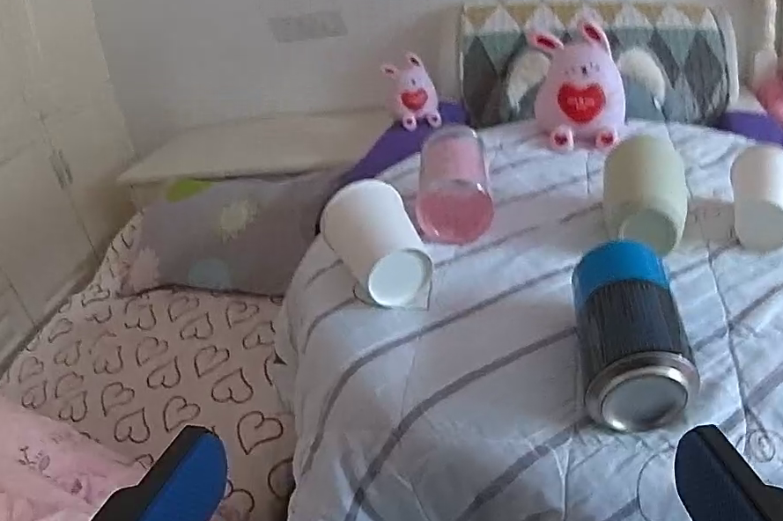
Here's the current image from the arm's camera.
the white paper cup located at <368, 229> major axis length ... 104 millimetres
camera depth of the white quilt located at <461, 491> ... 310 millimetres
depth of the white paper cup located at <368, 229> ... 400 millimetres
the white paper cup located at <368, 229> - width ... 58 millimetres
